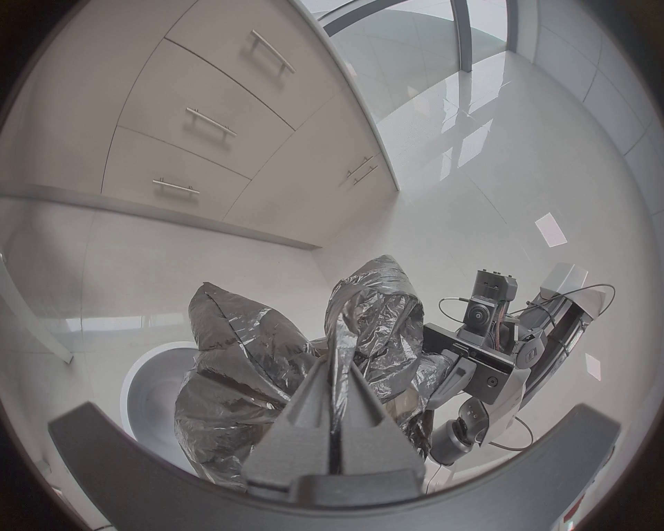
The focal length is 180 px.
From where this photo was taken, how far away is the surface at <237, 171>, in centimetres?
50.5 centimetres

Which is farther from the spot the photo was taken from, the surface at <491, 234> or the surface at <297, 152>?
the surface at <491, 234>

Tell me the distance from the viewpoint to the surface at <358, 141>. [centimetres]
61.6 centimetres

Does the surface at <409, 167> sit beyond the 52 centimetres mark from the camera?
yes

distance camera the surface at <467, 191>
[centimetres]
85.6 centimetres

